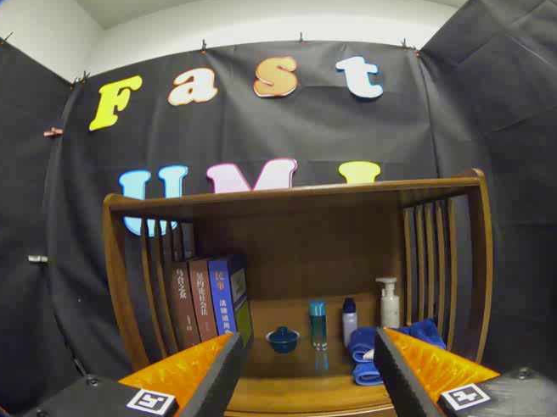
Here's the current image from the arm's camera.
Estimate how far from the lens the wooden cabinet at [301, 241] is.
approximately 67.6 centimetres
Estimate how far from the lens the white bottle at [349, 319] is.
approximately 54.2 centimetres
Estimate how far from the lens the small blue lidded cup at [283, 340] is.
approximately 53.8 centimetres
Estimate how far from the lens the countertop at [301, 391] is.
approximately 37.5 centimetres
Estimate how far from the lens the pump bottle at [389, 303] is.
approximately 55.0 centimetres
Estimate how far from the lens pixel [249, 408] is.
approximately 32.7 centimetres
